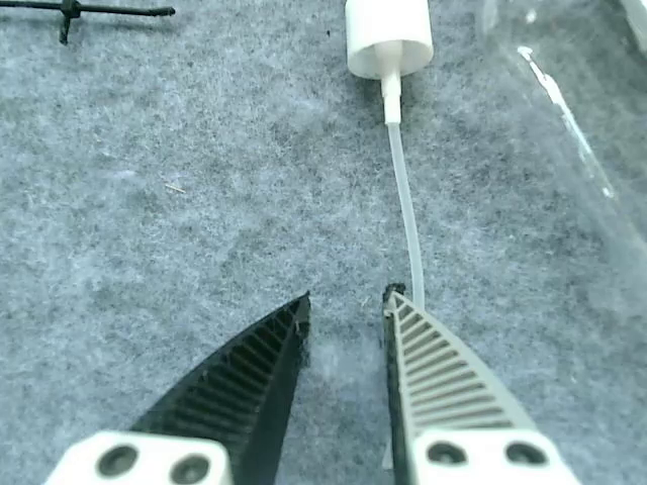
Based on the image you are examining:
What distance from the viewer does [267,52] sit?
13.8 centimetres

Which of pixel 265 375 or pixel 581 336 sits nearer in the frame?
pixel 265 375

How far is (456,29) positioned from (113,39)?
0.105 m

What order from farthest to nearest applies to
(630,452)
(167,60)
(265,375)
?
1. (167,60)
2. (630,452)
3. (265,375)

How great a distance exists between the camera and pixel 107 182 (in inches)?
5.62

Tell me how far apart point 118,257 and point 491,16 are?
0.427 ft

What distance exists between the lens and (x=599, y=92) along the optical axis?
0.125 meters

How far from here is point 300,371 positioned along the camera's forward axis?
0.131 m

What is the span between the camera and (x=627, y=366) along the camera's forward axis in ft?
0.399

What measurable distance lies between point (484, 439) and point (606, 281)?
0.072 metres

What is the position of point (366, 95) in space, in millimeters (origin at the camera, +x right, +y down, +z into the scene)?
(13, -43, 133)

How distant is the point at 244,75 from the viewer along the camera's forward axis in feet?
0.455

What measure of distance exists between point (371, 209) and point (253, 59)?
2.29 inches

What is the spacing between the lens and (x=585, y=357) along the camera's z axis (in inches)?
4.84

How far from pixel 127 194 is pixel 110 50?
0.047 metres

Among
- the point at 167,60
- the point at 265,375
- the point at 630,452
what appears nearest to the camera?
the point at 265,375

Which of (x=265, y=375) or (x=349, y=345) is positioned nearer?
(x=265, y=375)

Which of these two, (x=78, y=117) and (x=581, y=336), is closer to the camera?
(x=581, y=336)

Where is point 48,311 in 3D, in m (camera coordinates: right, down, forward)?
(-0.086, 0.022, 0.143)

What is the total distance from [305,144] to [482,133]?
0.050m

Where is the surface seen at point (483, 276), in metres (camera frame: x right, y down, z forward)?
(0.045, 0.010, 0.127)

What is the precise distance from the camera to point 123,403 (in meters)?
0.138

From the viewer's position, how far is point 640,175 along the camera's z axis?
12.3cm
